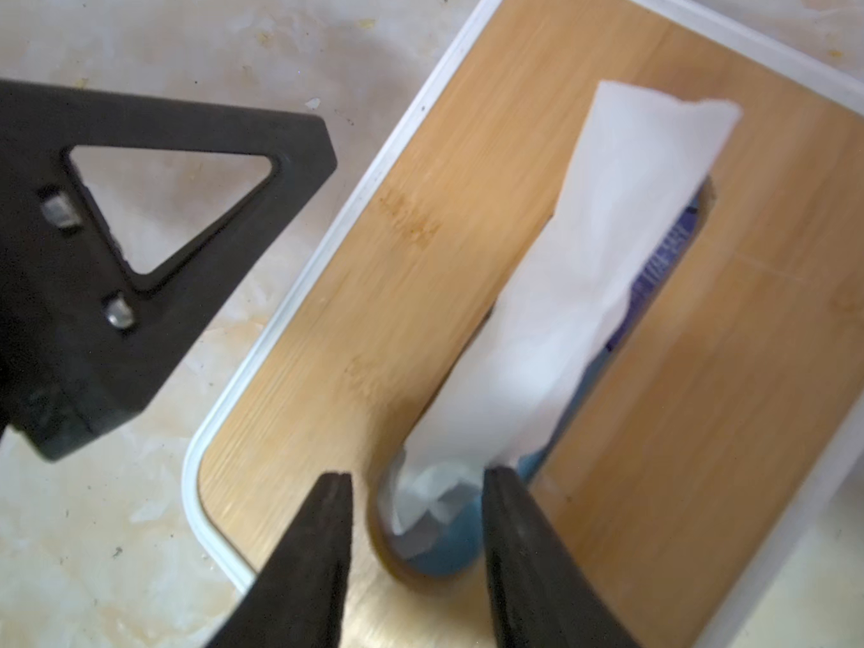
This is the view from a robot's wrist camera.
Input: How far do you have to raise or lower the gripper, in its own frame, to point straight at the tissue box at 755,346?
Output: 1.1 inches up
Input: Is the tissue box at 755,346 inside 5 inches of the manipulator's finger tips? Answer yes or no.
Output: Yes
